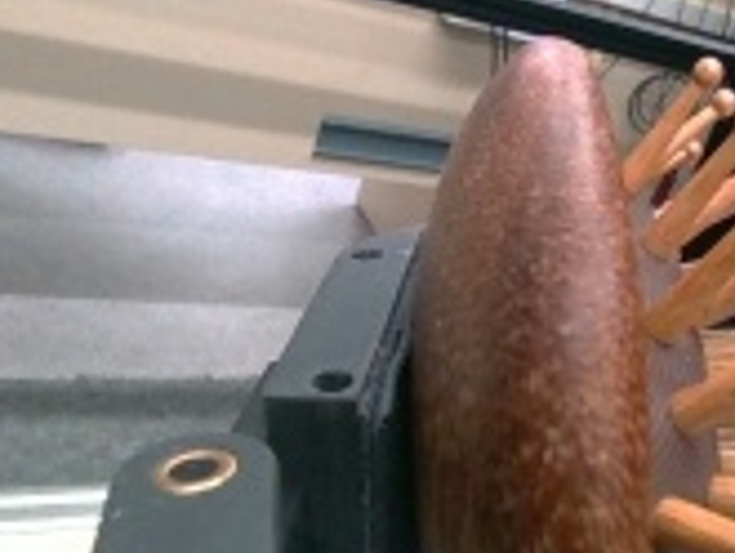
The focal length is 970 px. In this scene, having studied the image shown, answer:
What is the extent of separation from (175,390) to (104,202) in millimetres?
521

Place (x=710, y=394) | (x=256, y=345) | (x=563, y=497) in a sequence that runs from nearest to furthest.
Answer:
(x=563, y=497), (x=710, y=394), (x=256, y=345)

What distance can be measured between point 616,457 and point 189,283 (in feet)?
5.41

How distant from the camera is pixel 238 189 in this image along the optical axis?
6.621 ft

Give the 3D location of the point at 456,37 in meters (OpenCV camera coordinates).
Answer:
(0.128, -0.338, 1.361)

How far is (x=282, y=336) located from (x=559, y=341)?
5.137ft

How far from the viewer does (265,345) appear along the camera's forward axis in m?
1.59

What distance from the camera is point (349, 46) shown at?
1337 mm

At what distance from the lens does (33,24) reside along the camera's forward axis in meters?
1.22

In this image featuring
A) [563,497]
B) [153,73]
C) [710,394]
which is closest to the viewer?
[563,497]

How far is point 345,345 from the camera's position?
0.09m

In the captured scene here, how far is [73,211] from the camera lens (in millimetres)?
1784

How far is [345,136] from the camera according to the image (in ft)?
4.69

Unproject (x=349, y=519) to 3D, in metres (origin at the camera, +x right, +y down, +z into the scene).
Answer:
(-0.001, 0.020, 0.080)

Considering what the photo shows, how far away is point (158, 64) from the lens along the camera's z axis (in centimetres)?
129.2

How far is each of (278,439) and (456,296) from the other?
1.8cm

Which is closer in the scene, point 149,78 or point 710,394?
point 710,394

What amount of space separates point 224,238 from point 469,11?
0.94 meters

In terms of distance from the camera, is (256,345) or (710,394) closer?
(710,394)

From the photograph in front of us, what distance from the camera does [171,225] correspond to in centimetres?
183.4

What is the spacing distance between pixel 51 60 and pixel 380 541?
1264mm

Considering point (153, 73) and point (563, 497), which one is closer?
point (563, 497)

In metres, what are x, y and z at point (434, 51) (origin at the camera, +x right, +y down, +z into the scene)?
(0.097, -0.319, 1.368)
